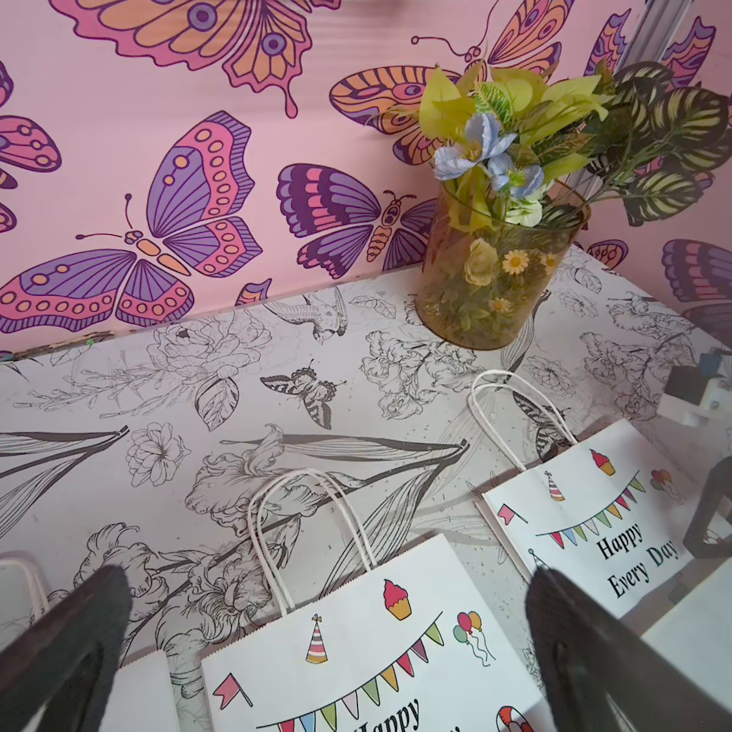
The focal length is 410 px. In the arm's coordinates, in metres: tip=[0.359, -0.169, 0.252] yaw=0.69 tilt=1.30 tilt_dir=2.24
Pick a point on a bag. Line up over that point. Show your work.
Bag: pixel (393, 657)
Where the gripper would land: below the image
Error right in the image ≈ 0.064 m
Error up in the image ≈ 0.046 m
Image right, in the arm's axes = (cos(yaw), sin(yaw)) = (cos(0.69), sin(0.69)) = (0.771, 0.637)
Image up, in the arm's axes = (-sin(yaw), cos(yaw)) = (-0.637, 0.771)
Move = error right × image right + error up × image up = 0.064 × (0.771, 0.637) + 0.046 × (-0.637, 0.771) = (0.020, 0.076) m
Target = tip + move = (0.359, -0.169) + (0.020, 0.076) = (0.379, -0.093) m
Length of the move = √(0.020² + 0.076²) = 0.079 m
Lined up before moving (within 0.02 m)? 0.079 ≥ 0.02, so no
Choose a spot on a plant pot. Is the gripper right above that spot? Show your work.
Plant pot: pixel (487, 276)
Where the gripper would land: below the image
Error right in the image ≈ 0.182 m
Error up in the image ≈ 0.359 m
Image right, in the arm's axes = (cos(yaw), sin(yaw)) = (cos(0.69), sin(0.69)) = (0.771, 0.637)
Image up, in the arm's axes = (-sin(yaw), cos(yaw)) = (-0.637, 0.771)
Move = error right × image right + error up × image up = 0.182 × (0.771, 0.637) + 0.359 × (-0.637, 0.771) = (-0.088, 0.393) m
Target = tip + move = (0.359, -0.169) + (-0.088, 0.393) = (0.271, 0.224) m
Length of the move = √((-0.088)² + 0.393²) = 0.403 m
Lined up (within 0.02 m)? 0.403 ≥ 0.02, so no
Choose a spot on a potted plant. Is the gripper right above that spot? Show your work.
Potted plant: pixel (523, 130)
Where the gripper would land: below the image
Error right in the image ≈ 0.176 m
Error up in the image ≈ 0.375 m
Image right, in the arm's axes = (cos(yaw), sin(yaw)) = (cos(0.69), sin(0.69)) = (0.771, 0.637)
Image up, in the arm's axes = (-sin(yaw), cos(yaw)) = (-0.637, 0.771)
Move = error right × image right + error up × image up = 0.176 × (0.771, 0.637) + 0.375 × (-0.637, 0.771) = (-0.103, 0.401) m
Target = tip + move = (0.359, -0.169) + (-0.103, 0.401) = (0.256, 0.232) m
Length of the move = √((-0.103)² + 0.401²) = 0.414 m
Lined up (within 0.02 m)? 0.414 ≥ 0.02, so no
